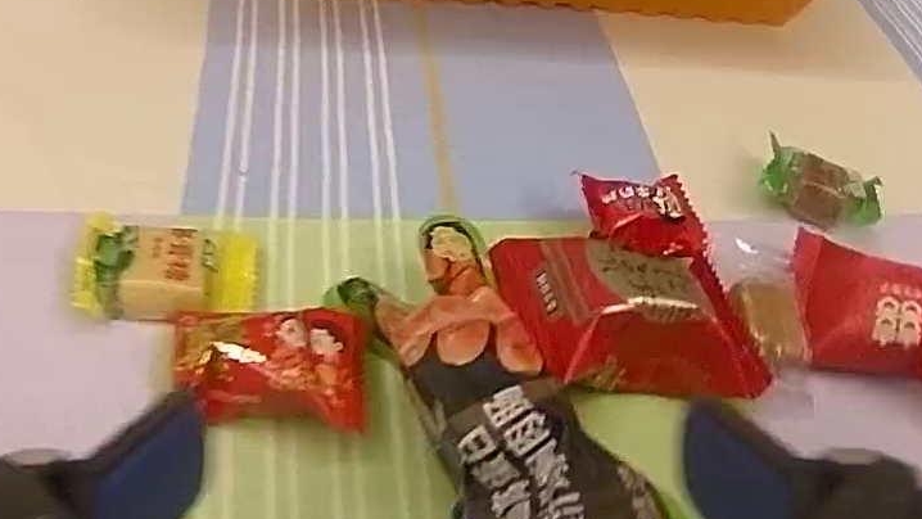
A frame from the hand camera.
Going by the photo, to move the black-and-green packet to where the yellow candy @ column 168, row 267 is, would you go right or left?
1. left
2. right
1
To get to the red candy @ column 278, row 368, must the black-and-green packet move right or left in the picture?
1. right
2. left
2
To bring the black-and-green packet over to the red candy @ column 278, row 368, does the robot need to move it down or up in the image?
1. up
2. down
1
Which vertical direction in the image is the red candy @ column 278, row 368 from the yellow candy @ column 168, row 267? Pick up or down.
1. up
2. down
2
